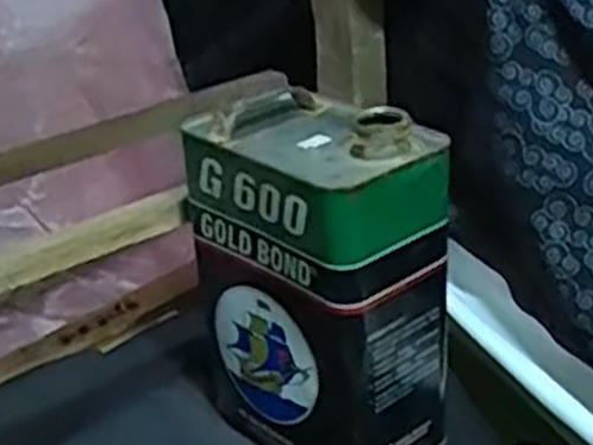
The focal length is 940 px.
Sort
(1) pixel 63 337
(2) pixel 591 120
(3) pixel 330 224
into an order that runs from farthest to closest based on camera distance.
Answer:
1. (1) pixel 63 337
2. (2) pixel 591 120
3. (3) pixel 330 224

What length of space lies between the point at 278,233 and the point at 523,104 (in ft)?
0.90

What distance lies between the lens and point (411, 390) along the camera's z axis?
2.061 ft

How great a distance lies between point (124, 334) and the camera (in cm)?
82.8

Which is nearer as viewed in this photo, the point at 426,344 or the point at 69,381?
the point at 426,344

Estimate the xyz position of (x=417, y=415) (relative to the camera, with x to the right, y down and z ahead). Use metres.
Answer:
(0.084, 0.134, 0.645)

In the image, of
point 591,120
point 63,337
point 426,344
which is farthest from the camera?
point 63,337

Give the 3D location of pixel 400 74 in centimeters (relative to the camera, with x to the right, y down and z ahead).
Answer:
(9.2, -13.0, 83.5)

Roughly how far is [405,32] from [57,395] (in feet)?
1.38

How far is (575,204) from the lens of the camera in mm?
749

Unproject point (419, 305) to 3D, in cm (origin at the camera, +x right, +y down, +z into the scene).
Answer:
(8.0, 5.4, 60.7)

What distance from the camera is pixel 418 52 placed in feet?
2.67

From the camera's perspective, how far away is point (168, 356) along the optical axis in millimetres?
803

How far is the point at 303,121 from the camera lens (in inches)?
25.17

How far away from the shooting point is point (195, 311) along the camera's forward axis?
84.2 centimetres

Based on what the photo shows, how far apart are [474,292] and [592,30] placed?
288 mm

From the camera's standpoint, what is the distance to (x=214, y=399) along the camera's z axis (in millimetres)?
755

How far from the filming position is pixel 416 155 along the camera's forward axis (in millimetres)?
570

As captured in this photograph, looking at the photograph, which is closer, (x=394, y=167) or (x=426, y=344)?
(x=394, y=167)

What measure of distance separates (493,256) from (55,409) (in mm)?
409

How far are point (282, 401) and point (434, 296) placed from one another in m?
0.13

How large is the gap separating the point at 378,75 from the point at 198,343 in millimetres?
283

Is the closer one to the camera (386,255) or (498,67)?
(386,255)
